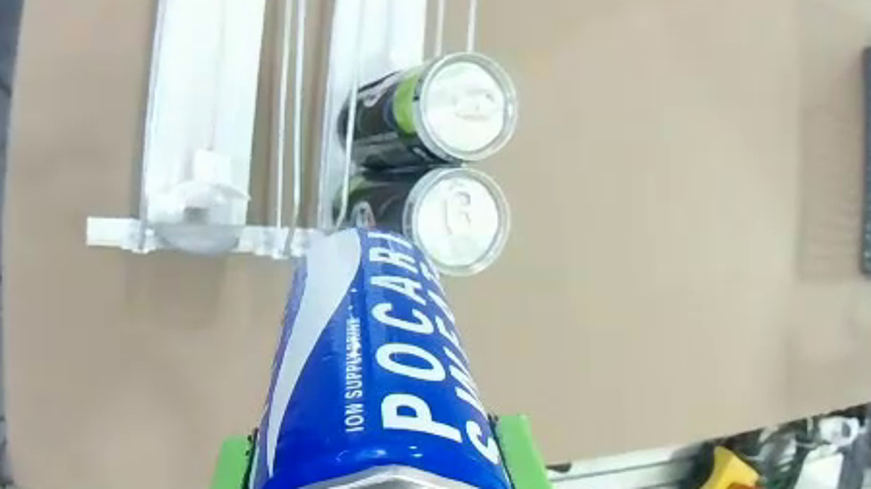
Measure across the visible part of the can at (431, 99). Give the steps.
True size: about 5.0 cm
Opposite edges: (428, 62), (438, 162)
Apparent size = sqrt((438 - 428)^2 + (162 - 62)^2) = 100 px
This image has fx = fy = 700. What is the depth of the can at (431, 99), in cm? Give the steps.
Depth = focal length * true size / apparent size = 700 * 5.0 / 100 = 35.0 cm
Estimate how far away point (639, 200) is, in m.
0.559
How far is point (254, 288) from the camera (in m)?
0.464
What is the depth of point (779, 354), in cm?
63.6
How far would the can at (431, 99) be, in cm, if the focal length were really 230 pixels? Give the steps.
Depth = focal length * true size / apparent size = 230 * 5.0 / 100 = 11.5 cm
